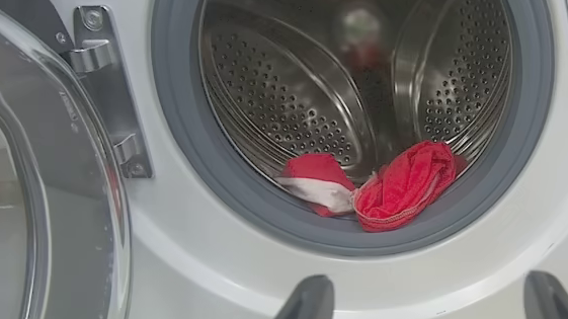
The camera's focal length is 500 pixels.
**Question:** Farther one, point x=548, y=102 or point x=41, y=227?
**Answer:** point x=548, y=102

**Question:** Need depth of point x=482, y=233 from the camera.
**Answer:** 45.5 cm

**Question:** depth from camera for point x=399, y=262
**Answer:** 48.1 cm

